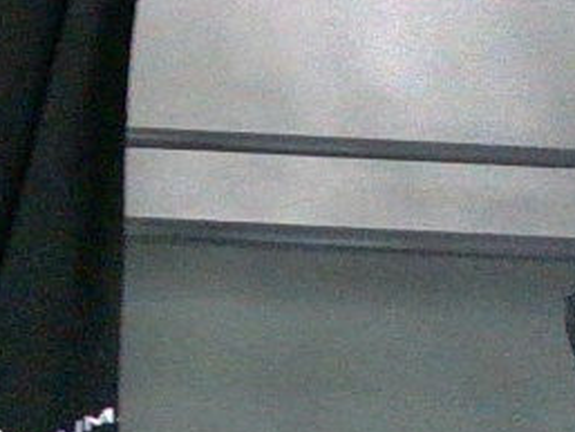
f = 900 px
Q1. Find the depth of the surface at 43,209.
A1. Roughly 34.7 centimeters.

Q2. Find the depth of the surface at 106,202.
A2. Roughly 36.5 centimeters.

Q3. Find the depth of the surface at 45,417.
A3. Roughly 38.1 centimeters.

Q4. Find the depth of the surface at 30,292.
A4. Roughly 36.0 centimeters.

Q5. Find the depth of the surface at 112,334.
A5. Roughly 39.3 centimeters.

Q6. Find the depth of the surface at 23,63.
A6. Roughly 31.2 centimeters.

